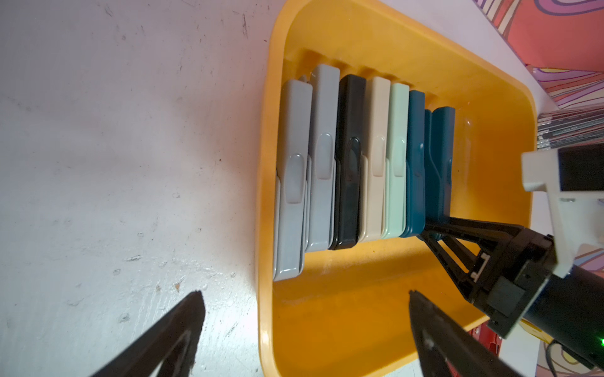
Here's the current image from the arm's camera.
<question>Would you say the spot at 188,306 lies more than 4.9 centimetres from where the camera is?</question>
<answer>Yes.</answer>
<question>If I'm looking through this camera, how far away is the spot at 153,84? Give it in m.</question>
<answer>The camera is separated from the spot at 153,84 by 0.144 metres.</answer>
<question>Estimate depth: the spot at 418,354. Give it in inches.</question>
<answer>The depth of the spot at 418,354 is 3.4 inches.</answer>
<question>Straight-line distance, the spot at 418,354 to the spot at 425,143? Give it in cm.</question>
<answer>The spot at 418,354 and the spot at 425,143 sit about 19.5 centimetres from each other.</answer>
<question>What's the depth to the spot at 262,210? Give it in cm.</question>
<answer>From the lens, the spot at 262,210 is about 11.2 centimetres away.</answer>
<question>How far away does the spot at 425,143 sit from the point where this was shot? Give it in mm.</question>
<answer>The estimated depth of the spot at 425,143 from the camera is 226 millimetres.</answer>
